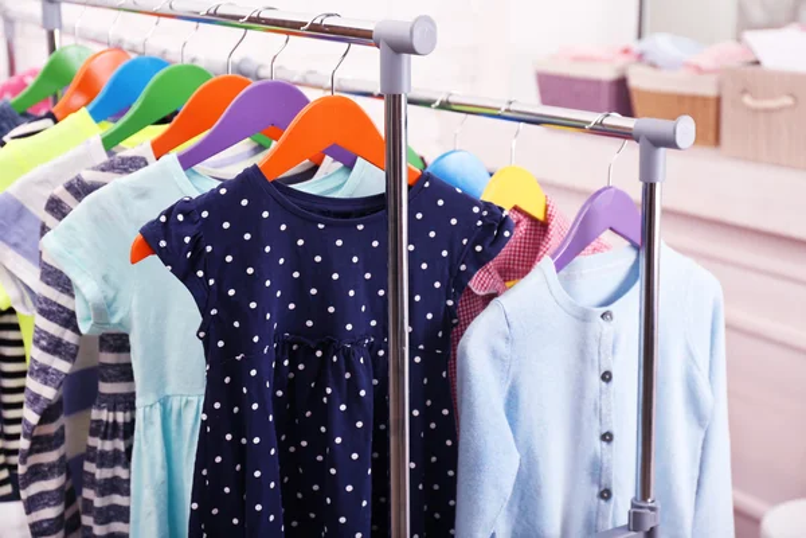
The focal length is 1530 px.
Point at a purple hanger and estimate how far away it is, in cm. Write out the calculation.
Location: (254, 121)
Endpoints: (179, 154), (309, 101)
Apparent size = sqrt((309 - 179)**2 + (154 - 101)**2) = 140 px
Real size ~ 13.6 cm
Distance = focal length * real size / apparent size = 1530 * 13.6 / 140 = 148.6 cm
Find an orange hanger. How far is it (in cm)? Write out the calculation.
Location: (312, 141)
Endpoints: (132, 244), (371, 120)
Apparent size = sqrt((371 - 132)**2 + (244 - 120)**2) = 269 px
Real size ~ 25.0 cm
Distance = focal length * real size / apparent size = 1530 * 25.0 / 269 = 142.2 cm
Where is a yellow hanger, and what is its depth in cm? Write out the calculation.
Location: (516, 184)
Endpoints: (501, 108), (525, 213)
Apparent size = sqrt((525 - 501)**2 + (213 - 108)**2) = 108 px
Real size ~ 10.9 cm
Distance = focal length * real size / apparent size = 1530 * 10.9 / 108 = 154.4 cm
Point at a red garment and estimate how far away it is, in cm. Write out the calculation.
Location: (509, 271)
Endpoints: (448, 367), (558, 211)
Apparent size = sqrt((558 - 448)**2 + (367 - 211)**2) = 191 px
Real size ~ 19.7 cm
Distance = focal length * real size / apparent size = 1530 * 19.7 / 191 = 157.8 cm
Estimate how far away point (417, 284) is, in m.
1.454
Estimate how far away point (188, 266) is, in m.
1.387
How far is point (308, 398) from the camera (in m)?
1.440
